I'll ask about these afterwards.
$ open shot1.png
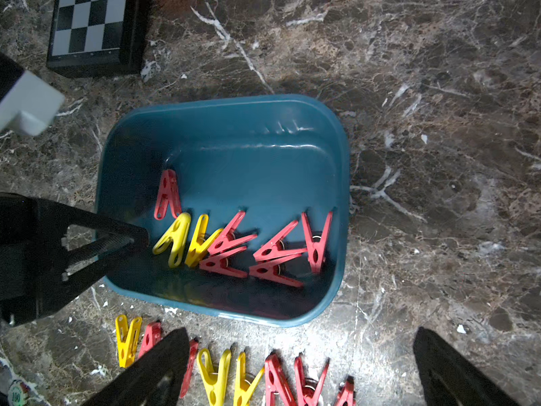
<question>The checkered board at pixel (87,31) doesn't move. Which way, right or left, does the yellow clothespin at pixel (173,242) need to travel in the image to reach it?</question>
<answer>Left.</answer>
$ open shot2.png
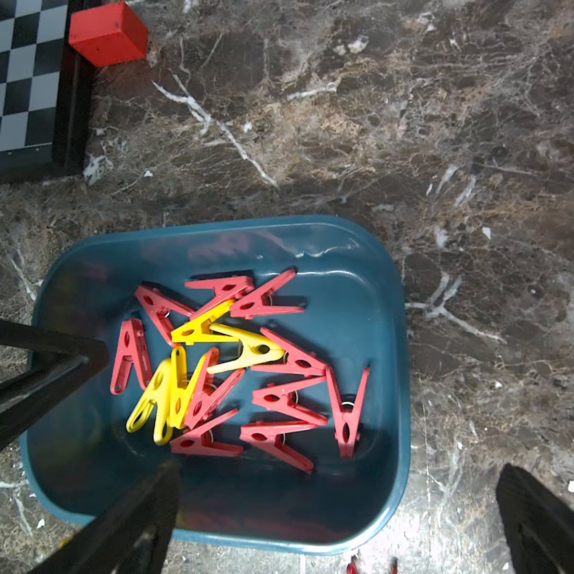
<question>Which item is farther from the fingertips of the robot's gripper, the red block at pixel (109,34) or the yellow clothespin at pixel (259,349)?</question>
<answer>The red block.</answer>
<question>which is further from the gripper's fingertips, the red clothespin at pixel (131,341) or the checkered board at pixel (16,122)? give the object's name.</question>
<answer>The checkered board.</answer>
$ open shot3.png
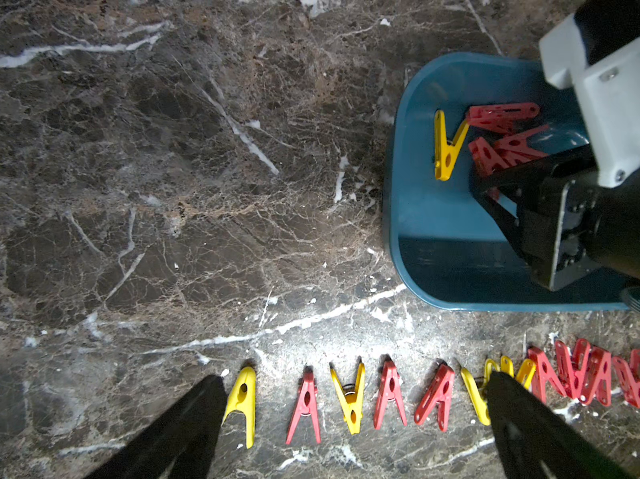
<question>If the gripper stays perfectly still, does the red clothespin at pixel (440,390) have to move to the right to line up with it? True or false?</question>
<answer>False.</answer>
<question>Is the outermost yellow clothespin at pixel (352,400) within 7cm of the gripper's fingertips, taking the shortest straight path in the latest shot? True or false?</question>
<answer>False.</answer>
